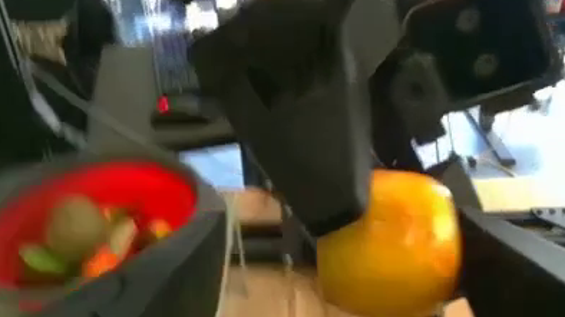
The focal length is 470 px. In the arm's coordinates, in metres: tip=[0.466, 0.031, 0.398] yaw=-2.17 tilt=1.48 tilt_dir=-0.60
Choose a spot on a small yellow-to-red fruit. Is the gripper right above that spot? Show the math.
Small yellow-to-red fruit: at (387, 260)
Where the gripper would land: (347, 224)
Offset right in the image ~ 0.005 m
Offset up in the image ~ -0.021 m
Image right, in the arm's axes = (cos(yaw), sin(yaw)) = (cos(-2.17), sin(-2.17)) = (-0.564, -0.826)
Image up, in the arm's axes = (-sin(yaw), cos(yaw)) = (0.826, -0.564)
Move = offset right * image right + offset up * image up = 0.005 * (-0.564, -0.826) + (-0.021) * (0.826, -0.564) = (-0.020, 0.008) m
Target = tip + move = (0.466, 0.031) + (-0.020, 0.008) = (0.446, 0.039) m
Length of the move = sqrt((-0.020)**2 + 0.008**2) = 0.022 m
Lined up (within 0.02 m)? 0.022 >= 0.02, so no
